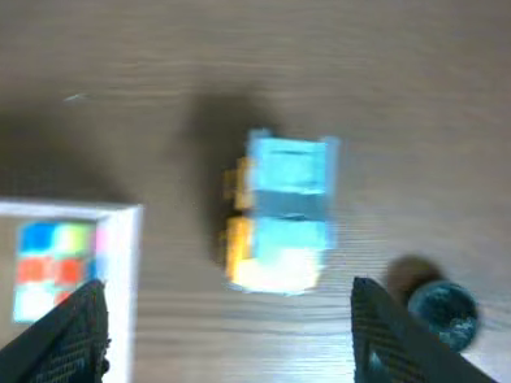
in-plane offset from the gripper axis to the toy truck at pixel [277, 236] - Right by 3.4cm; down by 7.7cm.
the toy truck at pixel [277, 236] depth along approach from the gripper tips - 13.0cm.
